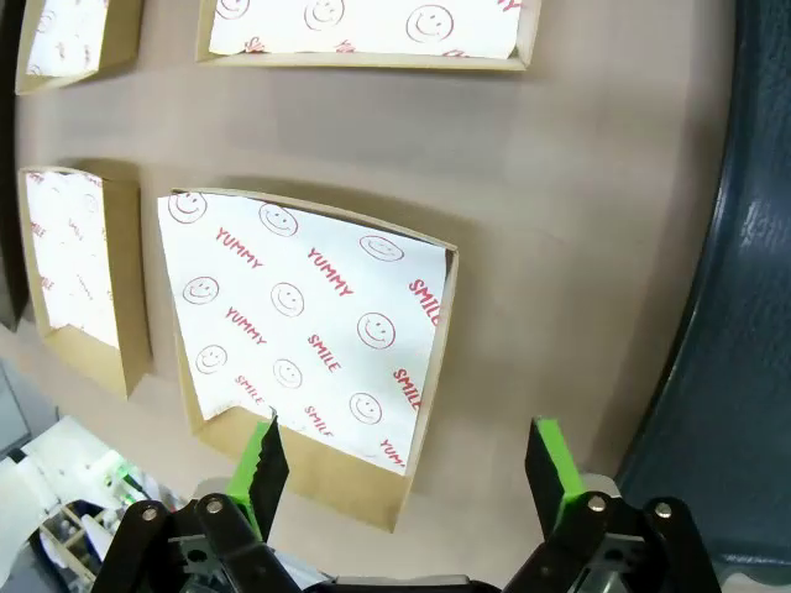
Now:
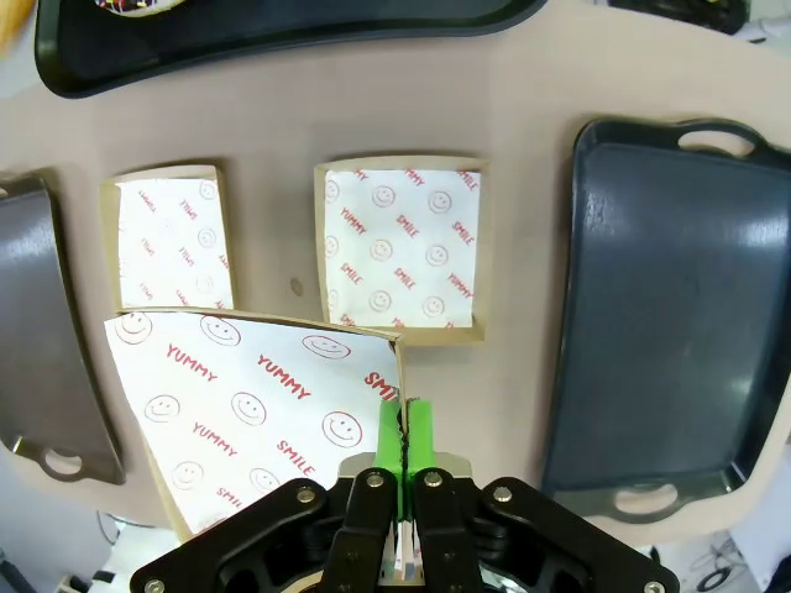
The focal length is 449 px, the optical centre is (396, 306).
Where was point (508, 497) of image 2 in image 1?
on the gripper
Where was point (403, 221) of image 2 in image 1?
out of view
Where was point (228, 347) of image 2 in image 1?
moved
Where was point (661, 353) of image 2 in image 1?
out of view
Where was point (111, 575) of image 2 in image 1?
[24, 455]
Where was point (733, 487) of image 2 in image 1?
out of view
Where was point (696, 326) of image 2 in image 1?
out of view
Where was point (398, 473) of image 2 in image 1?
on the gripper
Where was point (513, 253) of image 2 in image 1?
out of view
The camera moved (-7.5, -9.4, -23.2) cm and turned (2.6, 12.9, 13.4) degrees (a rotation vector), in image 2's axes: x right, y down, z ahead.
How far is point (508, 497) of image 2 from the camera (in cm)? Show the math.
Same point in image 1: it moves with the camera, so can't triangulate
Estimated depth ≈ 9.7 cm
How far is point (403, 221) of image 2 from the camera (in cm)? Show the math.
Same point in image 1: out of view, so can't triangulate
Estimated depth ≈ 35.6 cm
